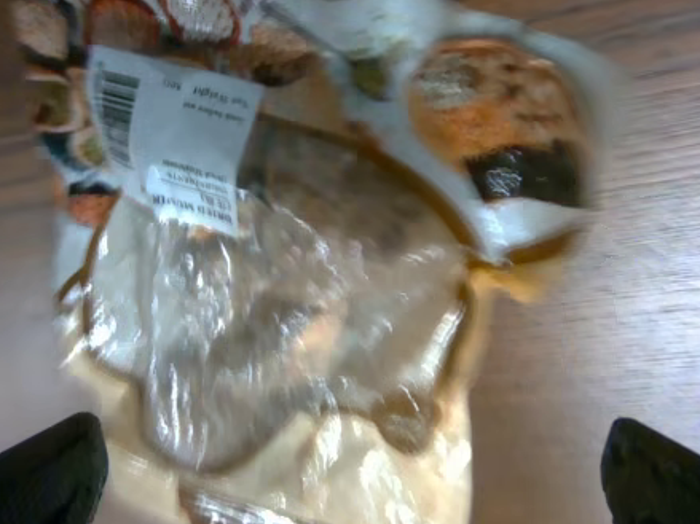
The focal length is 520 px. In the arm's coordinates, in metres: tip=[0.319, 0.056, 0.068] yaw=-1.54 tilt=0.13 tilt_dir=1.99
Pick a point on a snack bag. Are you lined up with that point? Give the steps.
Snack bag: at (278, 287)
Going straight down, the gripper lands at: (373, 309)
Offset right in the picture: about -0.026 m
Offset up in the picture: about 0.003 m
Picture right, in the arm's axes = (cos(yaw), sin(yaw)) = (cos(-1.54), sin(-1.54)) = (0.031, -1.000)
Picture up, in the arm's axes = (-sin(yaw), cos(yaw)) = (1.000, 0.031)
Move = offset right * picture right + offset up * picture up = -0.026 * (0.031, -1.000) + 0.003 * (1.000, 0.031) = (0.002, 0.026) m
Target = tip + move = (0.319, 0.056) + (0.002, 0.026) = (0.321, 0.082) m
Distance to move = sqrt(0.002^2 + 0.026^2) = 0.026 m
Lined up (within 0.02 m)? 0.026 >= 0.02, so no
